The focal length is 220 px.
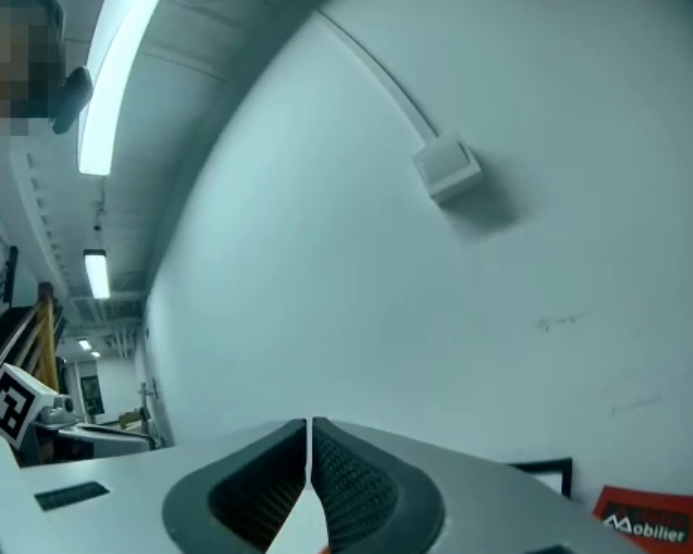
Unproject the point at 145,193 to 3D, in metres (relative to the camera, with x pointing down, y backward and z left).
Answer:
(-0.759, -1.391, 1.597)

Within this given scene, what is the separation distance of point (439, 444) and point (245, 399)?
70.1cm

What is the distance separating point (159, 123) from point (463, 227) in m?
1.701

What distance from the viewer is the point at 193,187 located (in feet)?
3.684

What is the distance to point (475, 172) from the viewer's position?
11.97 inches

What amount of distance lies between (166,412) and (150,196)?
2.414m

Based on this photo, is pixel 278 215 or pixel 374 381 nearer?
pixel 374 381

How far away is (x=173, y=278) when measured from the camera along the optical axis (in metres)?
1.349

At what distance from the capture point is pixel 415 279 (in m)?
0.393

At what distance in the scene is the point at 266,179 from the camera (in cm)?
66.4

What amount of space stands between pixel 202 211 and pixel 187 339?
0.796 metres

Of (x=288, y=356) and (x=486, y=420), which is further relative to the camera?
(x=288, y=356)

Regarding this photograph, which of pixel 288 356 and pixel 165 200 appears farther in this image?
pixel 165 200

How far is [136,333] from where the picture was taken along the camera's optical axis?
309.3cm

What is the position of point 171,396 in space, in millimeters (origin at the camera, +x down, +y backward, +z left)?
(1183, -1651, 1755)

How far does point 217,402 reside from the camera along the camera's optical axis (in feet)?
2.938

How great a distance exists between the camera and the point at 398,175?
418 millimetres

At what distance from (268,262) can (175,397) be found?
6.415ft

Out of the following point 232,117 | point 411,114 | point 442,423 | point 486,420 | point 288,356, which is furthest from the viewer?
point 232,117

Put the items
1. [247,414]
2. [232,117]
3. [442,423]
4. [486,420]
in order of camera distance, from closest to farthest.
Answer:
[486,420], [442,423], [247,414], [232,117]

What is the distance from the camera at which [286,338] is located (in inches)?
23.13

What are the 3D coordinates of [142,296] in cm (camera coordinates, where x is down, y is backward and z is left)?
(18.8, -242.5, 287.2)
